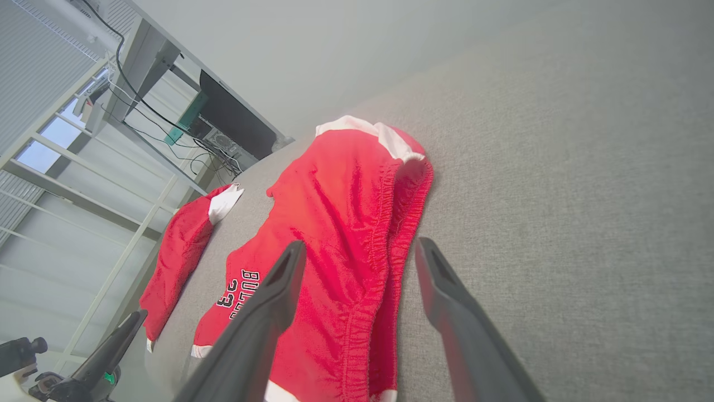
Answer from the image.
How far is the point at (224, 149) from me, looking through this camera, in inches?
The camera is 52.9 inches from the point at (224, 149).
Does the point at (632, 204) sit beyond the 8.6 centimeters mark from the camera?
Yep
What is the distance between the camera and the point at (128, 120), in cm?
Close to 122.2 centimeters.
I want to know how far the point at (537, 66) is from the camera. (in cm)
Depth: 24.3 centimeters.
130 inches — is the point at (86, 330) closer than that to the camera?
Yep
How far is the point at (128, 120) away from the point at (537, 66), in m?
They're about 1.588 meters apart.
